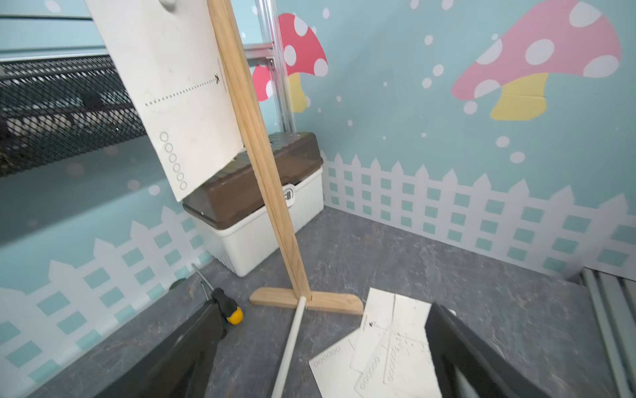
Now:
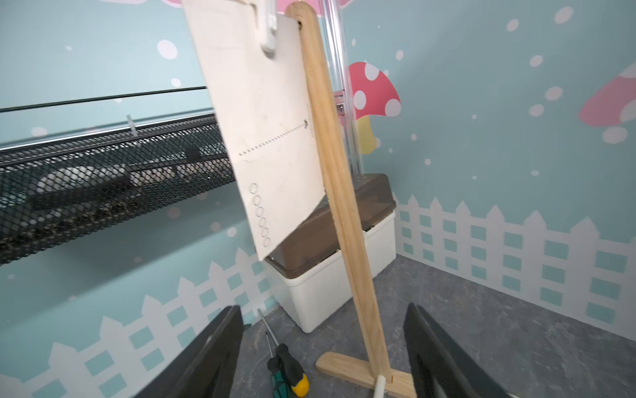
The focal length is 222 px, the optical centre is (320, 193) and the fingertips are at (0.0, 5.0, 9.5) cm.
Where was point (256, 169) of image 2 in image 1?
[165, 119]
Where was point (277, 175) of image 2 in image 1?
[188, 127]
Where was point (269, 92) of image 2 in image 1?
[171, 47]
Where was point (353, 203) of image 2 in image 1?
[270, 155]
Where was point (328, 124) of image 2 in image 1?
[240, 81]
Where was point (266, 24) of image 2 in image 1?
out of view
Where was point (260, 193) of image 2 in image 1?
[172, 141]
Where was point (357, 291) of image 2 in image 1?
[278, 232]
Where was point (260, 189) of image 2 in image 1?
[172, 138]
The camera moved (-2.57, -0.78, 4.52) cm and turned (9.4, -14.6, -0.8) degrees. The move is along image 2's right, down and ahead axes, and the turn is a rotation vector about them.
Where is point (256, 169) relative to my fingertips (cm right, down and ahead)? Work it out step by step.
In image 1: (165, 119)
Lens distortion: small, but non-square pixels can throw off triangulation
Estimated depth ≈ 14.0 cm
Right of the camera = (x − centre x) × depth ÷ focal length = (256 − 320) × 14.0 ÷ 222 = -4.0 cm
Down from the camera = (y − centre y) × depth ÷ focal length = (169 − 193) × 14.0 ÷ 222 = -1.5 cm
Offset = (right, down, depth) − fingertips = (-4.0, -1.5, 14.0) − (0.0, 5.0, 9.5) = (-4.0, -6.5, 4.5) cm
Would the fingertips close on that exact spot? no
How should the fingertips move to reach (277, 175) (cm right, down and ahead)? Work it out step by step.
In image 1: (188, 127)
Lens distortion: small
Without the rotation = (188, 127) rotated by (-9.4, 14.6, 0.8) degrees = (259, 169)
Shift in x = 259 − 277 = -18 px
Pixels from centre = 259 − 320 = -61 px
Depth = (focal length × move right − pixels from centre × move ahead) ÷ shift = (222 × (-2.57) − (-61) × 4.52) ÷ (-18) = (-570.54 − (-275.72)) ÷ (-18) = -294.82 ÷ (-18) = 16.4 cm
Right of the camera = (x − centre x) × depth ÷ focal length = (277 − 320) × 16.4 ÷ 222 = -3.2 cm
Down from the camera = (y − centre y) × depth ÷ focal length = (175 − 193) × 16.4 ÷ 222 = -1.3 cm
Offset = (right, down, depth) − fingertips = (-3.2, -1.3, 16.4) − (0.0, 5.0, 9.5) = (-3.2, -6.3, 6.9) cm
Would the fingertips close on that exact spot? no
